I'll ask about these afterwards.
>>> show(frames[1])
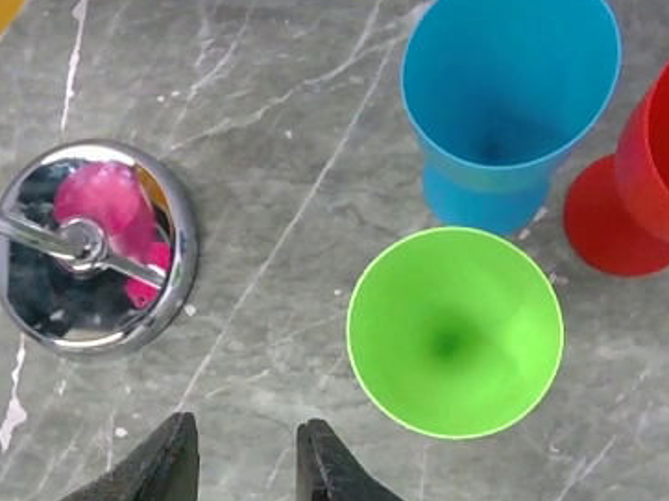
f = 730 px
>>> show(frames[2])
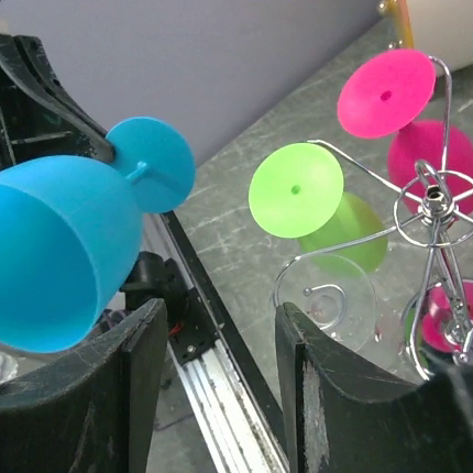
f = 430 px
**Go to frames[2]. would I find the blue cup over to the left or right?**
Left

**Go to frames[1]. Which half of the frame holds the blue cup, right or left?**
Right

